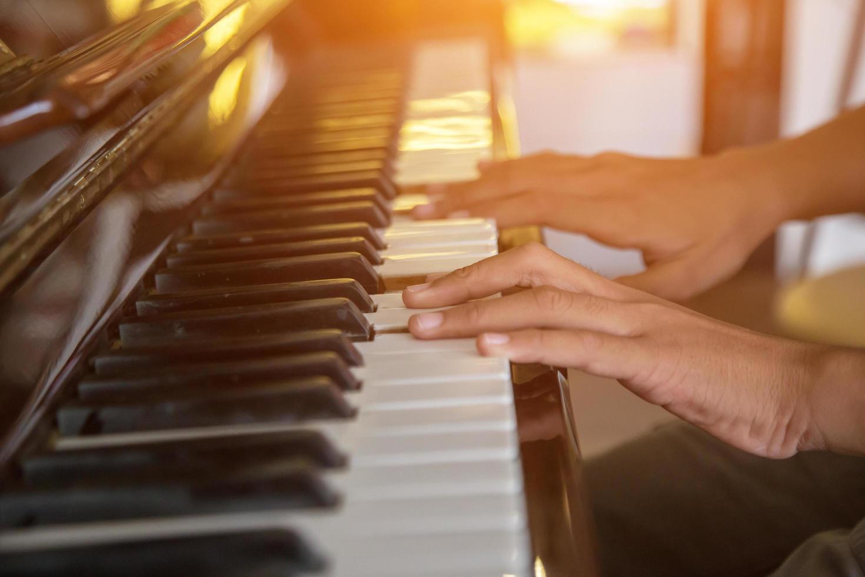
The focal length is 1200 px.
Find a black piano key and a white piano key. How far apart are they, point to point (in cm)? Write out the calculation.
Black piano key: at (178, 458), depth ~ 35.9 cm
White piano key: at (335, 427), depth ~ 37.1 cm
Difference in the image plane ~ 4.6 cm
Depth difference = 37.1 - 35.9 = 1.2 cm
Straight-line distance = sqrt(difference in the image plane**2 + depth difference**2) = sqrt(4.6**2 + 1.2**2) = 4.8 cm
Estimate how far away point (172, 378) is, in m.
0.39
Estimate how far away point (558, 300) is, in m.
0.42
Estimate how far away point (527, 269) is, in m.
0.45
